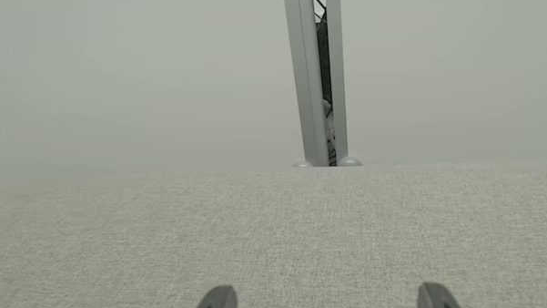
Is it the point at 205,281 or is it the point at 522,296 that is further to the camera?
the point at 205,281

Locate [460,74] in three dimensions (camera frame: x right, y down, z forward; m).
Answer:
(0.246, -0.105, 0.610)

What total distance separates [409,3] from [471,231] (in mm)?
404

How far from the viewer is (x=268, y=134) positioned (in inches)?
27.11

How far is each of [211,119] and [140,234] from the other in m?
0.40

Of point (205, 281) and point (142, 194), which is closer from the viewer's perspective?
point (205, 281)

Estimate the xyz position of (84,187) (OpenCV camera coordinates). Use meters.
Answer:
(-0.165, 0.031, 0.418)

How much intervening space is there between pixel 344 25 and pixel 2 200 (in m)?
0.44

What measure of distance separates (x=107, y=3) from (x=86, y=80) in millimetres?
113

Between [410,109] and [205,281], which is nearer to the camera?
[205,281]

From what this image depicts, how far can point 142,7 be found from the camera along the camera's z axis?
65.2 centimetres

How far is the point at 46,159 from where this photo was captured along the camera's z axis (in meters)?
0.77

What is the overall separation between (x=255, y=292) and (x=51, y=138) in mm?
618

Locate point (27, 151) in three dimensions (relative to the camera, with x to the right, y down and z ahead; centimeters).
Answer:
(-38.4, 0.1, 76.6)

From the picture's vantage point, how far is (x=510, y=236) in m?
0.26

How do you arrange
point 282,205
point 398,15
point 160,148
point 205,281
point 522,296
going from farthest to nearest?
point 160,148
point 398,15
point 282,205
point 205,281
point 522,296

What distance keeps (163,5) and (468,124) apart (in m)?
0.43

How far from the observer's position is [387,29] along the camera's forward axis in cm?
61.3

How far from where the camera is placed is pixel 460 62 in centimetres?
60.5

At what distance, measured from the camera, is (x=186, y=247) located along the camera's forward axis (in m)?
0.29

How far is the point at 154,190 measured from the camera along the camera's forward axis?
1.259 feet

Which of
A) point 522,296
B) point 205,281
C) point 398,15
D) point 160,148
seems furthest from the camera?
point 160,148

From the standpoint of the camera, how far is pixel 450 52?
604 millimetres
